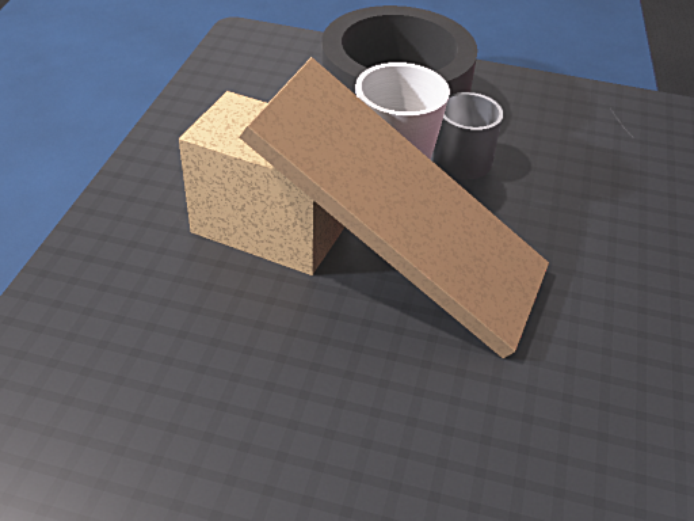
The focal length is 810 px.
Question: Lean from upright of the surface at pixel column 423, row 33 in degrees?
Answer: 0°

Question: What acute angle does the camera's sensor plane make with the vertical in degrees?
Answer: 45°

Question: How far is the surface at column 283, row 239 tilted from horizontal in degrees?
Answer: 90°

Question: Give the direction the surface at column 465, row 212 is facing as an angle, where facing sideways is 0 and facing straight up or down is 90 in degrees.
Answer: 59°

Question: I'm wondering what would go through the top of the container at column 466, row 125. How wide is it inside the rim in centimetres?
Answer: 3.5 cm

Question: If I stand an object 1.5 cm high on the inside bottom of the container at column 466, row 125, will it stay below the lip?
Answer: yes

